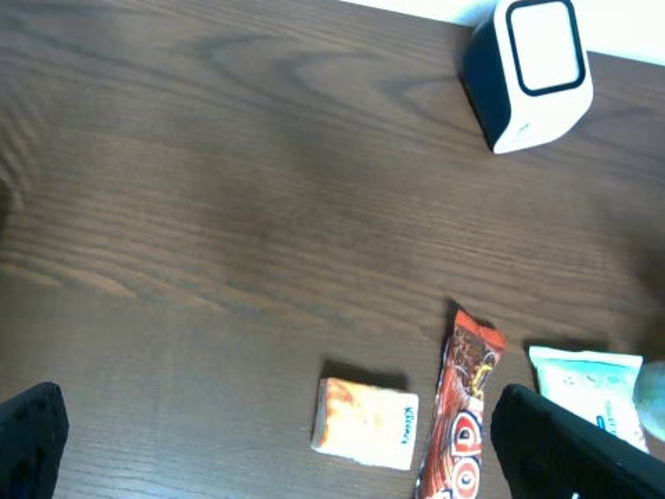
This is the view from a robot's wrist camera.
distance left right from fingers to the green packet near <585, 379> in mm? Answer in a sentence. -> The side offset from the fingertips to the green packet near <585, 379> works out to 252 millimeters right.
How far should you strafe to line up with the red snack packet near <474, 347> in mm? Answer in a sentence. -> To line the gripper up with the red snack packet near <474, 347>, it needs to move 158 millimeters right.
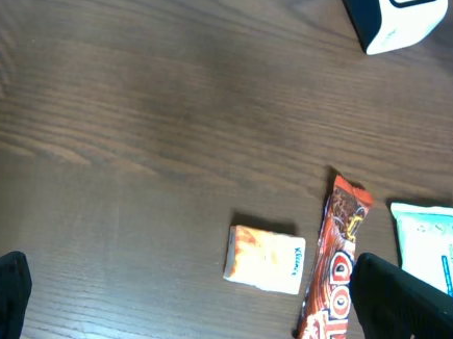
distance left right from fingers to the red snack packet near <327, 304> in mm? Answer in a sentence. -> The side offset from the fingertips to the red snack packet near <327, 304> works out to 137 millimeters right.
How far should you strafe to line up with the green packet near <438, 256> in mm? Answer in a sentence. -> To line the gripper up with the green packet near <438, 256>, it needs to move 260 millimeters right.
